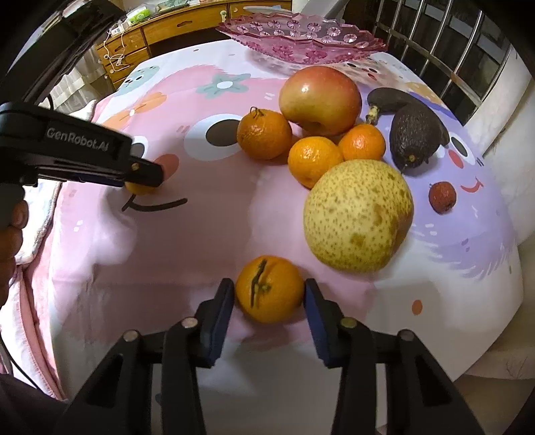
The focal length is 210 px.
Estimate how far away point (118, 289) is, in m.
0.127
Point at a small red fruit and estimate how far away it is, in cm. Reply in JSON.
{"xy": [442, 197], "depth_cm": 13.6}
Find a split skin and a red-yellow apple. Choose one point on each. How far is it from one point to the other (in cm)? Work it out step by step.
Split skin: at (269, 289), depth ≈ 10.1 cm
Red-yellow apple: at (319, 95), depth ≈ 11.5 cm
Offset in the image plane ≈ 12.7 cm
Depth offset = 11.5 − 10.1 = 1.4 cm
Distance = √(offset in the image plane² + depth offset²) = √(12.7² + 1.4²) = 12.8 cm
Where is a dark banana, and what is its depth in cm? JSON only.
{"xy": [388, 100], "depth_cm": 18.3}
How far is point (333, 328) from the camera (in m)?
0.075
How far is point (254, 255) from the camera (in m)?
0.138
